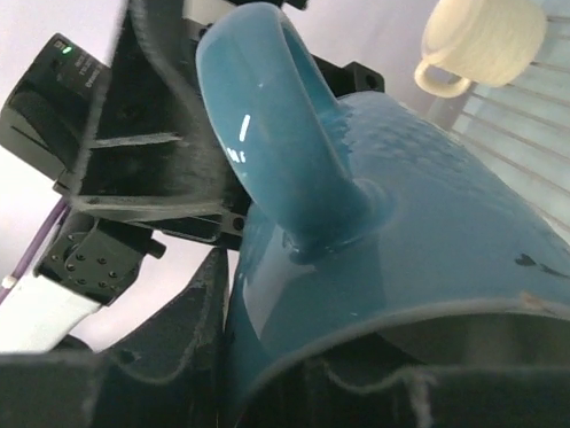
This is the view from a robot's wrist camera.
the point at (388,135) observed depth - 11 centimeters
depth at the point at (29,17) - 59 centimeters
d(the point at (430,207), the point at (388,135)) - 3 centimeters
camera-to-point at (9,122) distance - 25 centimeters
